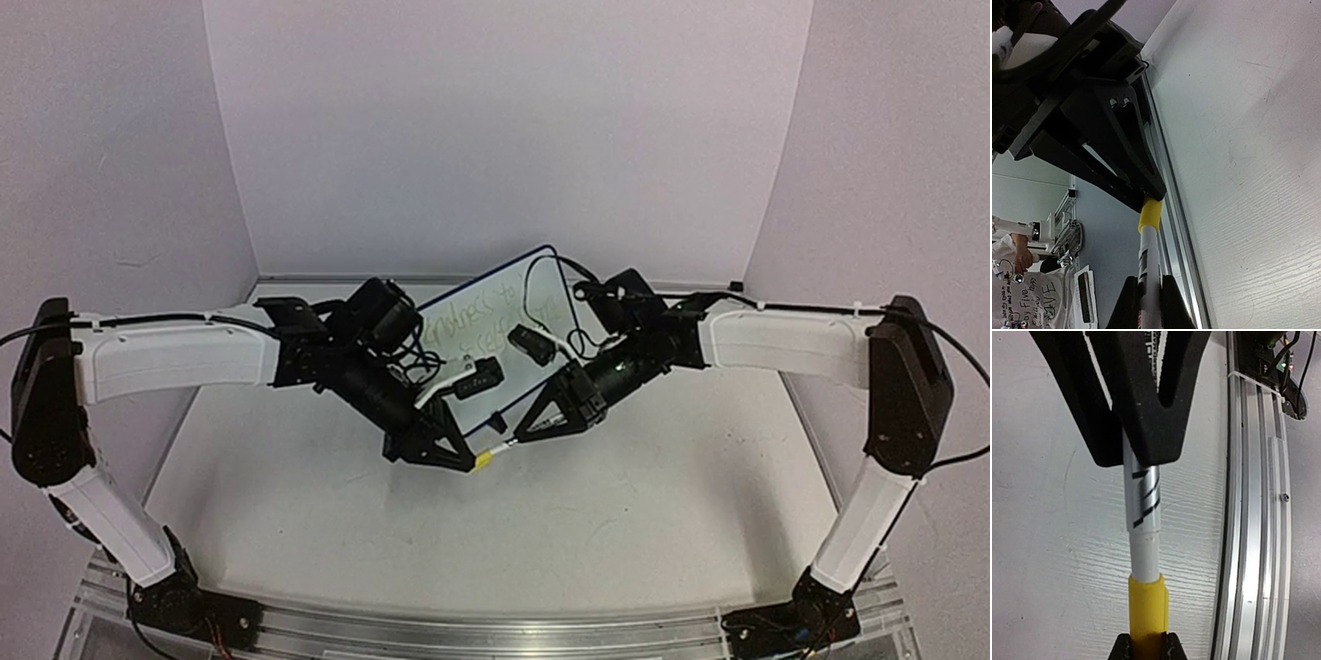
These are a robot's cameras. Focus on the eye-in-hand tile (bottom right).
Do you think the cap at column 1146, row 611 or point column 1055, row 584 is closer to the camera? The cap at column 1146, row 611.
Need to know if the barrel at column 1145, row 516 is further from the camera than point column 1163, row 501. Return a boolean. False
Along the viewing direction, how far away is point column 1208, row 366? 37.9 centimetres.
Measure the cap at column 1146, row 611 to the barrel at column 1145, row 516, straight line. 2.9 centimetres.
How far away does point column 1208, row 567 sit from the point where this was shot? 29.0 centimetres.
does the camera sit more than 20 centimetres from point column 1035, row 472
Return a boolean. True
